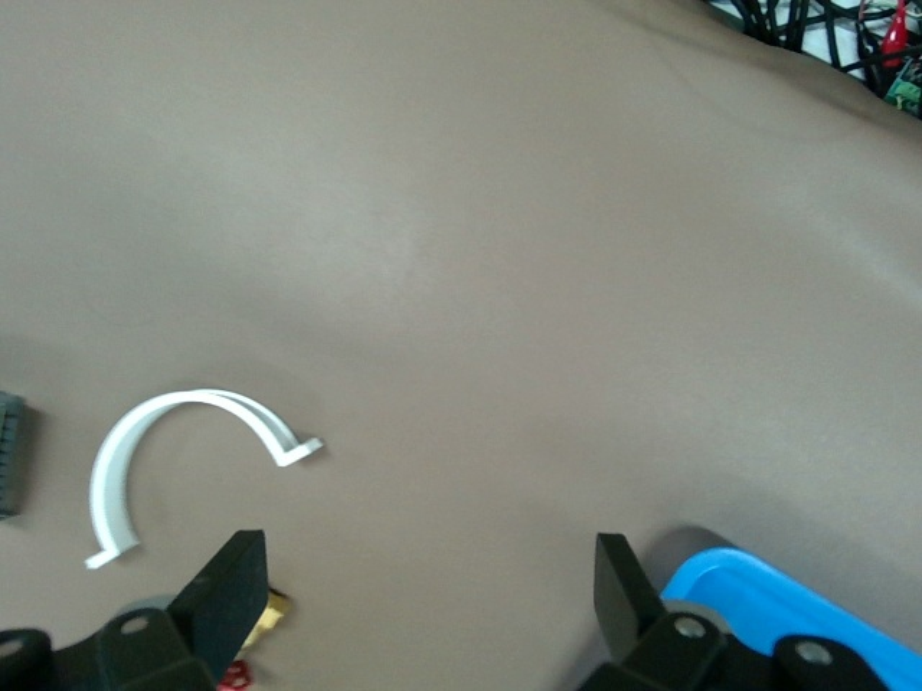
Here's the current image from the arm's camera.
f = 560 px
Q1. Suppose you drive the end effector forward by 13 centimetres. Would you still come up short of the white C-shaped clip?
A1. Yep

Q2. Relative to the gripper, how far over to the left or right is the white C-shaped clip, in centimeters?
A2. Left 26.1 centimetres

